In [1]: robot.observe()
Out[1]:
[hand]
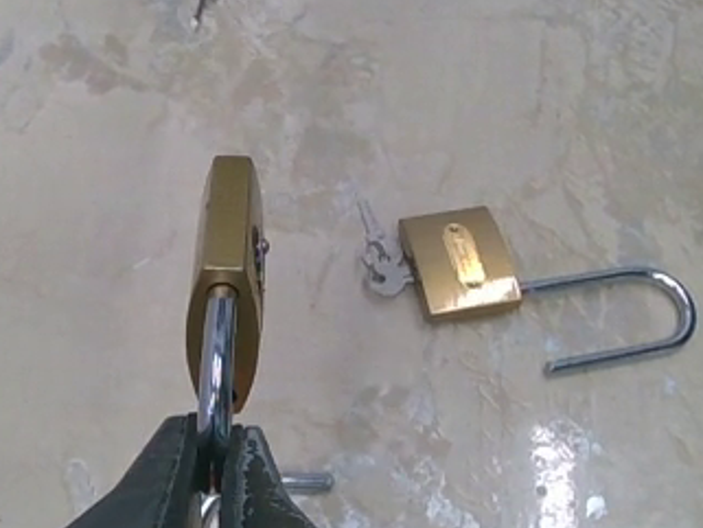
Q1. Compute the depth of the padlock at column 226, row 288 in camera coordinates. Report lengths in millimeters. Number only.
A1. 135

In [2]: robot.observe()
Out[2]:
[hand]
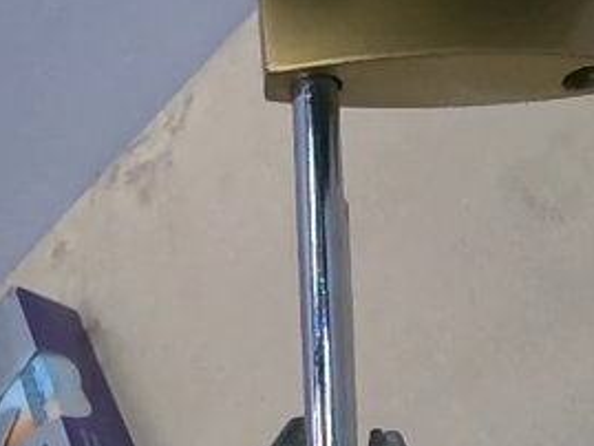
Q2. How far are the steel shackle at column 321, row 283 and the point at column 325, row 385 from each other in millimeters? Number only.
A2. 14

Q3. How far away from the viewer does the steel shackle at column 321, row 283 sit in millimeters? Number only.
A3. 123

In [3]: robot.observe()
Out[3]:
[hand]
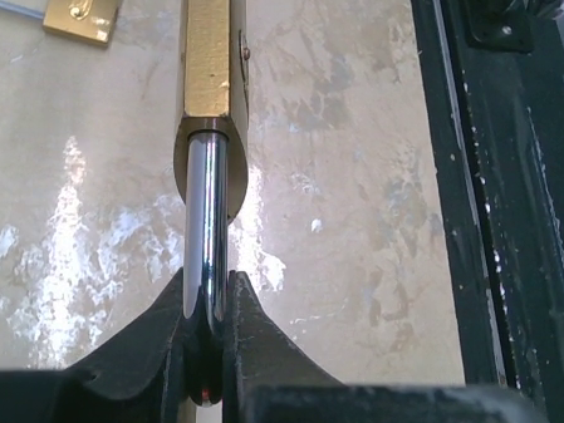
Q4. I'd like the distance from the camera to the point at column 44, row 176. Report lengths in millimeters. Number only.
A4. 299

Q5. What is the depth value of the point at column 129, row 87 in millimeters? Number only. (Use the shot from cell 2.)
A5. 535

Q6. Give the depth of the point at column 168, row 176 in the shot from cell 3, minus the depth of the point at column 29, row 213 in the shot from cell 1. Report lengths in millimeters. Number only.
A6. -106

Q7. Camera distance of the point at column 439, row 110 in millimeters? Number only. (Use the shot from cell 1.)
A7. 487

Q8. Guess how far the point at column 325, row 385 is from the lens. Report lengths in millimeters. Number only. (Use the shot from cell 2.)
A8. 121

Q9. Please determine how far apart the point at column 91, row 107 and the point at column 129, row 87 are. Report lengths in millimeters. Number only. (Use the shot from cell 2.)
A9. 25

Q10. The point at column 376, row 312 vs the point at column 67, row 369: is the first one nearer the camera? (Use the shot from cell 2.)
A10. yes

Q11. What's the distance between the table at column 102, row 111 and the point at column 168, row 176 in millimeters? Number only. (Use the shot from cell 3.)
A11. 65

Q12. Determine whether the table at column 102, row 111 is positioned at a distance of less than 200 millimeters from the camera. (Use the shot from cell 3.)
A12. no

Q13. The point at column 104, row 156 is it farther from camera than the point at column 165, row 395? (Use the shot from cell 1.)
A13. yes

